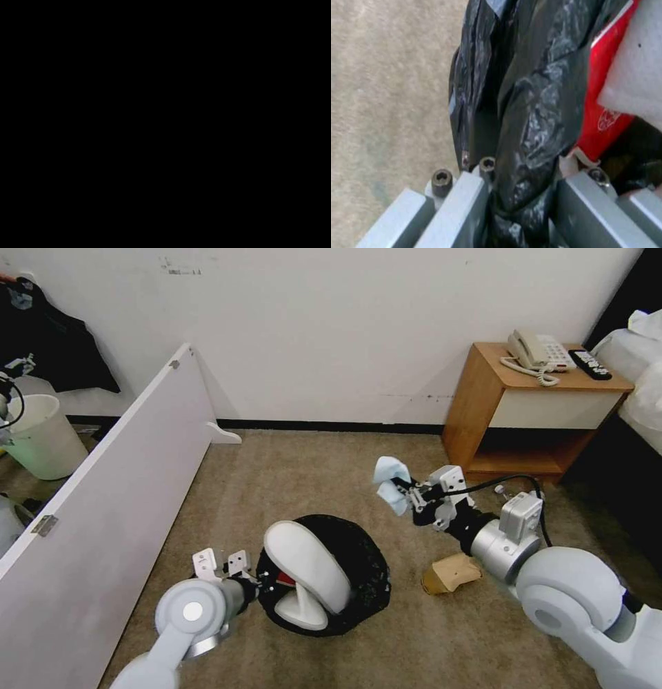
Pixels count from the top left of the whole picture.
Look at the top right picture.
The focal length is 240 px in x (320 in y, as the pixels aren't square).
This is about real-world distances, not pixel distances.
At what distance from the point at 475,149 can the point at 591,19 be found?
0.068m

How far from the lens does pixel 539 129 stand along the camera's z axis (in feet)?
0.252

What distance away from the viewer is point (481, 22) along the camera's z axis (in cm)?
11.1

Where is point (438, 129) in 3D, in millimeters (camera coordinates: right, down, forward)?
(-84, 6, 335)

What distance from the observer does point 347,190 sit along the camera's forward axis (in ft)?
0.920

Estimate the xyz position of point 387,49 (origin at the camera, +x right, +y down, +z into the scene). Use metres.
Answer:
(-0.146, -0.075, 0.299)

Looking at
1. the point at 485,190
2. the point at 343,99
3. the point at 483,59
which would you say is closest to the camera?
the point at 485,190

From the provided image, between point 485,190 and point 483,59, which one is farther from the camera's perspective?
point 483,59

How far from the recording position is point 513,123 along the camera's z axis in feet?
0.261

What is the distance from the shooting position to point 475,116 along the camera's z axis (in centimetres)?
11.9

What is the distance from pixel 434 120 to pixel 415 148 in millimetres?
38

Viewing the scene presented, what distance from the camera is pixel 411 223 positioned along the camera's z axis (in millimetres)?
73

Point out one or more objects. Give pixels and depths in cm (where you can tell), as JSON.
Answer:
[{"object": "red packet", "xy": [595, 120]}, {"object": "black bag", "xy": [534, 93], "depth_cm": 7.6}]

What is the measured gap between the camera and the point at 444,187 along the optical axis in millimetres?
92

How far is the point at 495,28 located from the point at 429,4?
258 millimetres

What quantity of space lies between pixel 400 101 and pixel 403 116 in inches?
0.62

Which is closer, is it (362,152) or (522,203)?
(522,203)

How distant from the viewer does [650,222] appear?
0.078 metres
